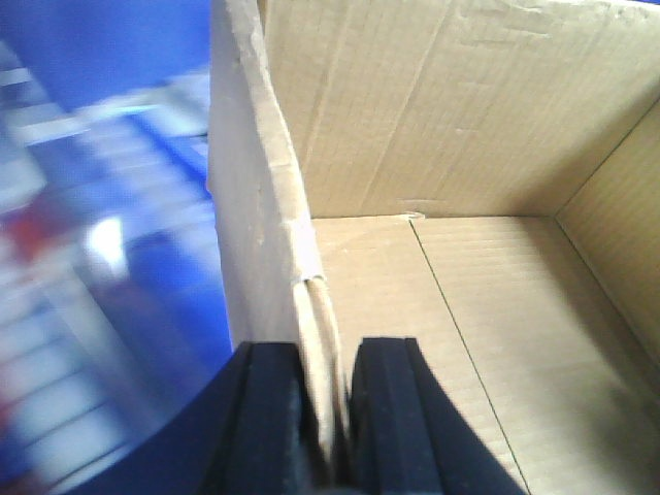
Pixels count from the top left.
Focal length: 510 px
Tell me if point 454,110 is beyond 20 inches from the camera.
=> No
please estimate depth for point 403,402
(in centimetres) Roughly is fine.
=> 8 centimetres
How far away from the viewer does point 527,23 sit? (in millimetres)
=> 278 millimetres
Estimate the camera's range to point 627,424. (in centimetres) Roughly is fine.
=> 33 centimetres
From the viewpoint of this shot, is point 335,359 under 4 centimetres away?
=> No
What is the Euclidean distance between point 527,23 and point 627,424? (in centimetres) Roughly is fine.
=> 26 centimetres
